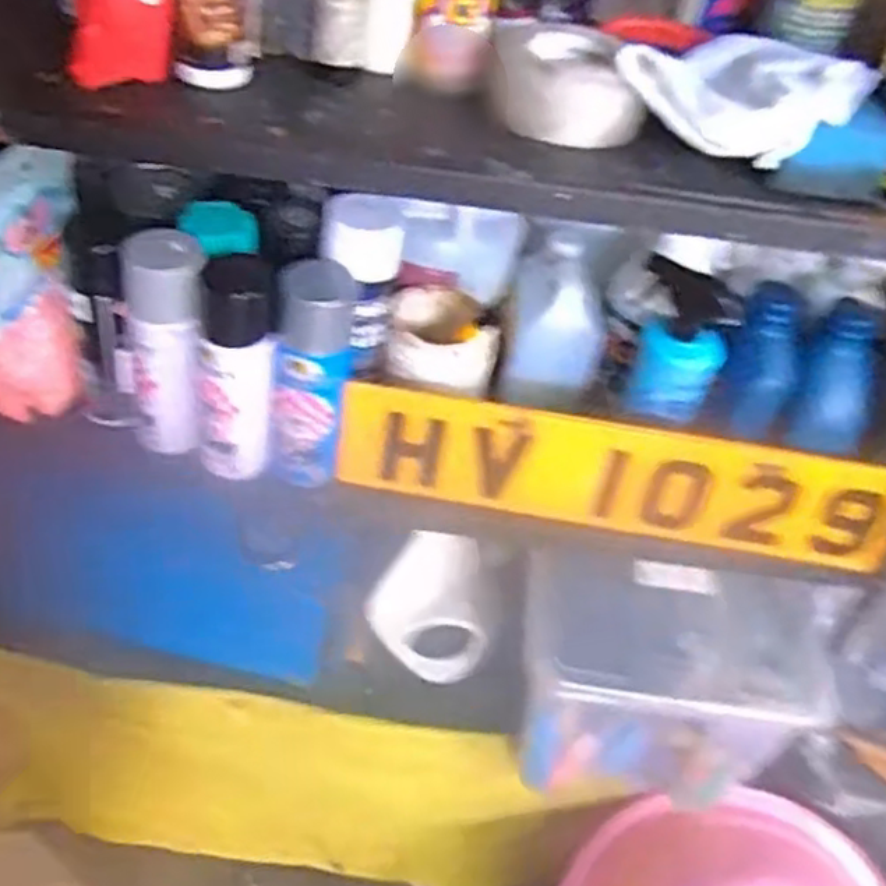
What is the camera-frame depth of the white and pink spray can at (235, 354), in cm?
80.0
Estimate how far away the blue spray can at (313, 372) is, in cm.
80.9
